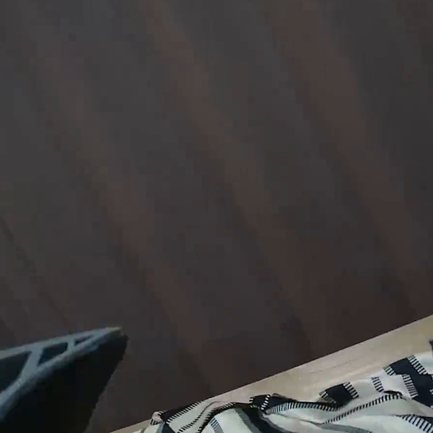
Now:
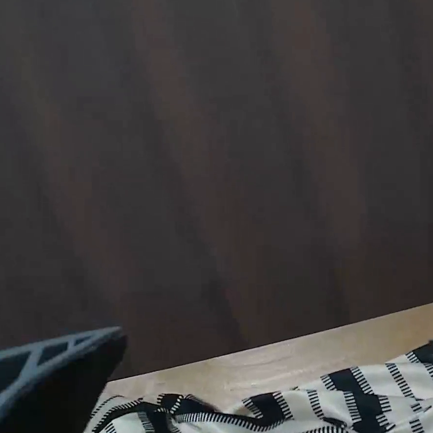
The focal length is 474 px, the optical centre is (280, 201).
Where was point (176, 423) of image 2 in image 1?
[267, 415]
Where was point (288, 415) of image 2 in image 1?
[355, 396]
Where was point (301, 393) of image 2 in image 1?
[367, 380]
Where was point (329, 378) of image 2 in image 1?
[389, 367]
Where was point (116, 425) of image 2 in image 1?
[218, 420]
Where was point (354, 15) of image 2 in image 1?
[384, 55]
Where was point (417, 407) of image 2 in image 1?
out of view
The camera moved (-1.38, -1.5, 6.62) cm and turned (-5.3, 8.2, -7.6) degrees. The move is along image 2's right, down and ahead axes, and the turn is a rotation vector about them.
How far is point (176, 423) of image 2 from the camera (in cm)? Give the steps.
Same point in image 1: (267, 415)
Lens distortion: too large to triangulate
Depth by eye: about 27.0 cm
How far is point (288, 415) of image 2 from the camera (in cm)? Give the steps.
Same point in image 1: (355, 396)
Lens distortion: too large to triangulate
Depth by eye: about 26.9 cm
